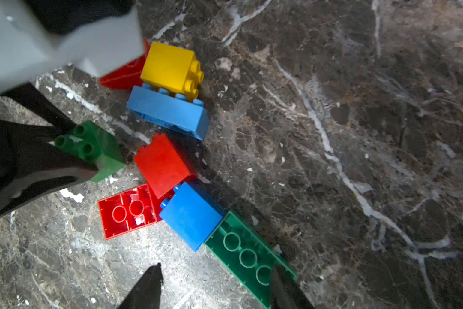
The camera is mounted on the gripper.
From the long dark green plastic brick at (244, 255), how far is the long light blue plastic brick at (169, 112) (m)? Tell me briefly.
Answer: Roughly 0.12 meters in a straight line.
Measure the underside-up red brick at (129, 213) for me, longest side. I need it in m. Tell me briefly.
Answer: 0.05 meters or so.
